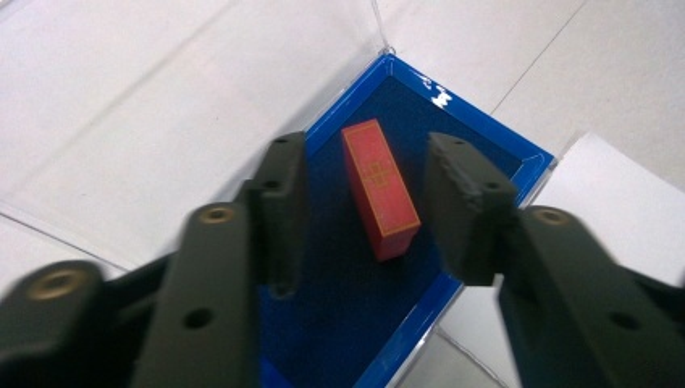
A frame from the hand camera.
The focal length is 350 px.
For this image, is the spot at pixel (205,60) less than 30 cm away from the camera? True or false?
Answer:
True
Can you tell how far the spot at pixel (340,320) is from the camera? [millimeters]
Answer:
120 mm
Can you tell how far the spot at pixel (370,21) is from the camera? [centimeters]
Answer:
18.3 cm
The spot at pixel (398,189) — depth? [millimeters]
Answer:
98 mm
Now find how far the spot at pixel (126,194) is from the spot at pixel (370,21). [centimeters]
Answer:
14.7 cm
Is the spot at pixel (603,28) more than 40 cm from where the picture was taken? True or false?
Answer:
False
